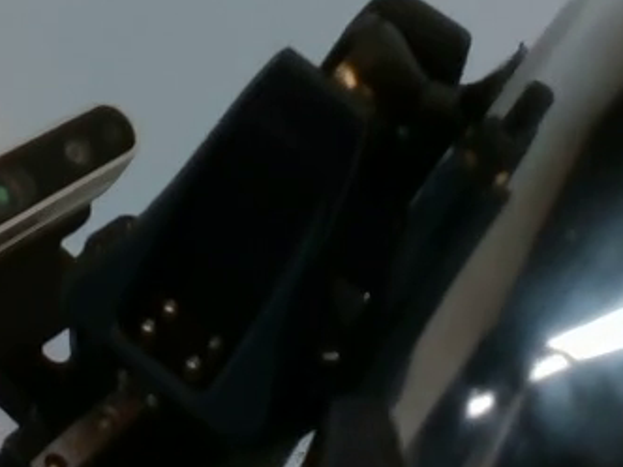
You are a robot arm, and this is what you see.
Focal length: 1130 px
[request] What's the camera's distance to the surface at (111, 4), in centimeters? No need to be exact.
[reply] approximately 70 centimeters
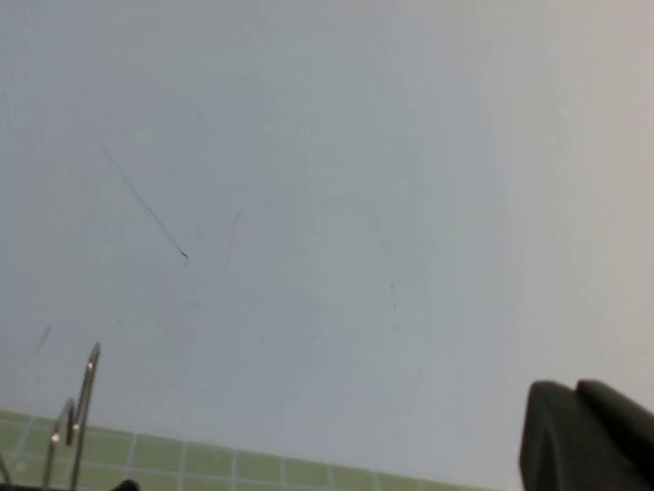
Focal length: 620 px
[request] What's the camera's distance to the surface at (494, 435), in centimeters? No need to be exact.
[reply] approximately 66 centimeters
